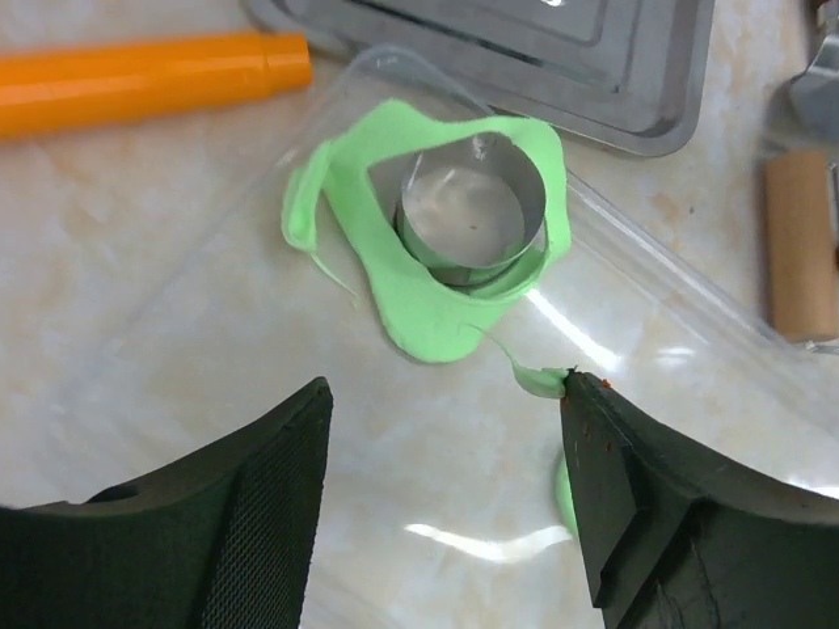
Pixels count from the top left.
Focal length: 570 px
[request] Project the fingertip-to-wooden roller located at 806,300 vector onto the approach axis: how long is it, in mm? Format: JSON
[reply] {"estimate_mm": 117}
[request] I need to line up with the wooden roller located at 806,300. How far sideways, in mm? Format: JSON Positive means right.
[reply] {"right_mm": 187}
